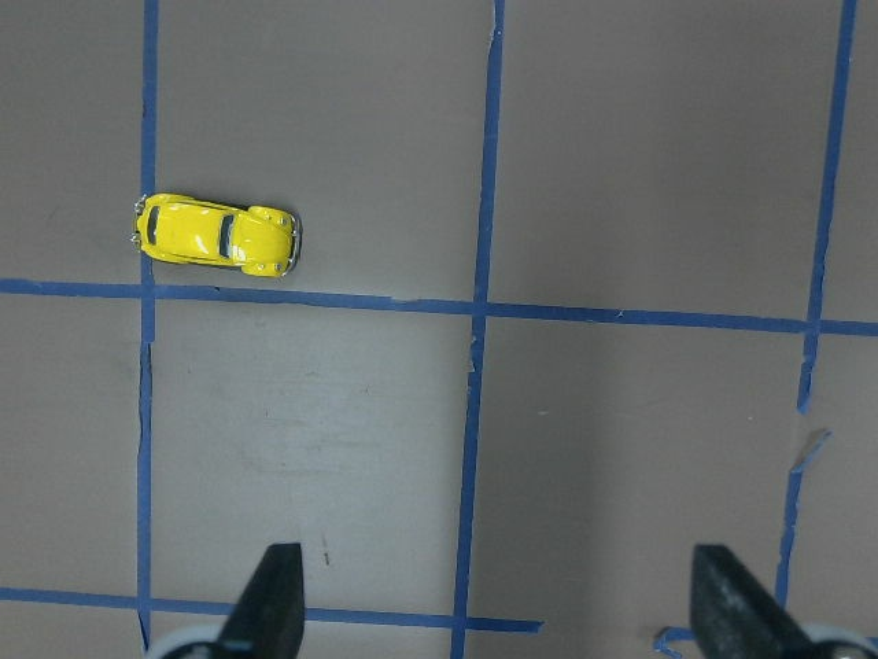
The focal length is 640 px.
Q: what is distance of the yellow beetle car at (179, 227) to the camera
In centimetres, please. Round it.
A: 42 cm
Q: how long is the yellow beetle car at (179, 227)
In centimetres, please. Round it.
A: 11 cm
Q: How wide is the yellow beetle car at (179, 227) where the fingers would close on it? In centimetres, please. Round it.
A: 4 cm
